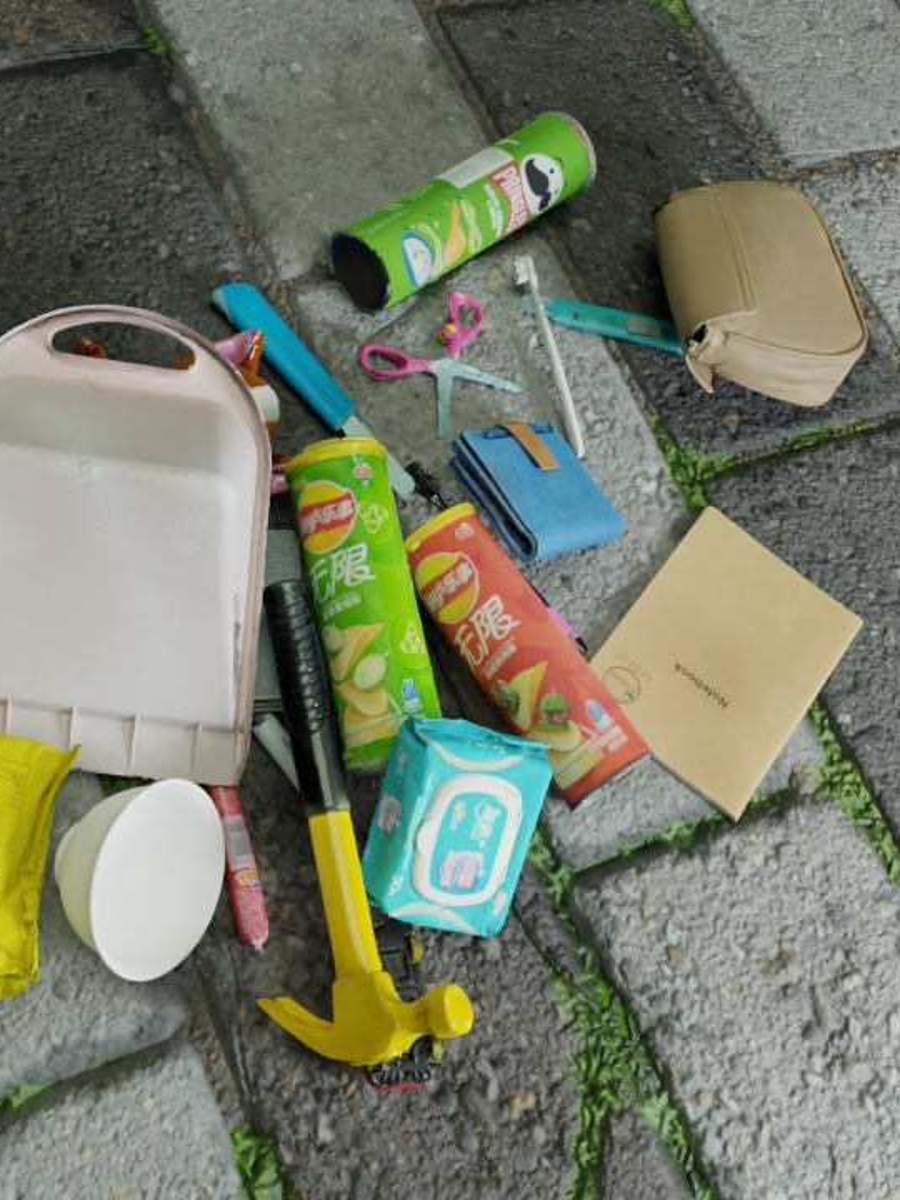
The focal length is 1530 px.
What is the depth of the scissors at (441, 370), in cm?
117.0
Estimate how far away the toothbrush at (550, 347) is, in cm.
118.9
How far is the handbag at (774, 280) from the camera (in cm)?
121.1
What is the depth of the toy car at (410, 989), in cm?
93.5
